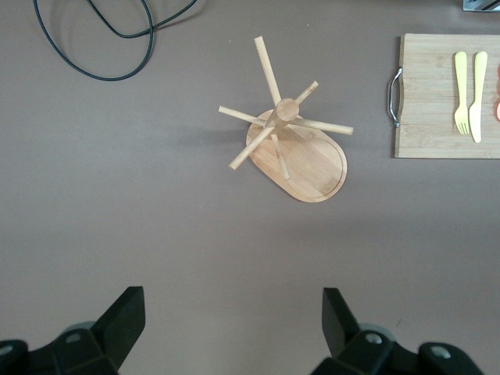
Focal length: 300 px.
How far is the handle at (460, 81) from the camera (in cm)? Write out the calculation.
Actual size ≈ 9.8 cm
Endpoints: (460, 51), (460, 103)
Apparent size = 103 − 51 = 52 px
Distance from the camera = focal length × actual size / apparent size = 300 × 9.8 / 52 = 56.5 cm
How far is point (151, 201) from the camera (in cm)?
61.2
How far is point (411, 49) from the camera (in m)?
0.582
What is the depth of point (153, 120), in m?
0.596
